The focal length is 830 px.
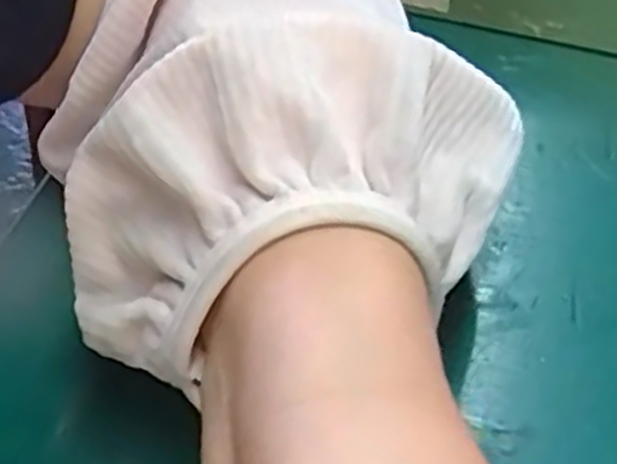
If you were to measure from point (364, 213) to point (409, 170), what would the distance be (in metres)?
0.022

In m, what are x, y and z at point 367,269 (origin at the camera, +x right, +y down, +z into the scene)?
(0.012, 0.008, 0.166)

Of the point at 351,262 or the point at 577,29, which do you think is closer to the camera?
the point at 351,262

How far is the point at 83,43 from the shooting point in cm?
25.2

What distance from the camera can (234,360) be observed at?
0.162 metres

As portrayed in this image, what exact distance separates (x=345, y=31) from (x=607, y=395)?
128 mm

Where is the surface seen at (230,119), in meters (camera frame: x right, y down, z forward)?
(-0.018, -0.025, 0.189)

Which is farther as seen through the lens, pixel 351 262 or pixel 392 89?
pixel 392 89

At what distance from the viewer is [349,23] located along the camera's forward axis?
201 millimetres

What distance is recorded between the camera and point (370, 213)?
0.566 feet

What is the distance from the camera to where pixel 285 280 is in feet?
0.533

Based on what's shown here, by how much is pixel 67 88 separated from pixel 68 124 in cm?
1.2

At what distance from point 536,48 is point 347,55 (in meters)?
0.197

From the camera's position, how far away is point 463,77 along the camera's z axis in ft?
0.709

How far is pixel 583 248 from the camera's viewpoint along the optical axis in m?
0.279

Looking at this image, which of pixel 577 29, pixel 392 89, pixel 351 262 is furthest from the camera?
pixel 577 29

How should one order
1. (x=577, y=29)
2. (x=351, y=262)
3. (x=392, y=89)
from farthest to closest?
(x=577, y=29)
(x=392, y=89)
(x=351, y=262)

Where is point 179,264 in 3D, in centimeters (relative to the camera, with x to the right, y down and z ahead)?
(-2.9, 0.7, 18.7)

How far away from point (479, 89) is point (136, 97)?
0.088 m

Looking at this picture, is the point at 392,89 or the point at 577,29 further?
the point at 577,29

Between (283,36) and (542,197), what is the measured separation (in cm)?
14.0

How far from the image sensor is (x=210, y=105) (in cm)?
19.7

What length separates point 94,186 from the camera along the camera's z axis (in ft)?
0.709
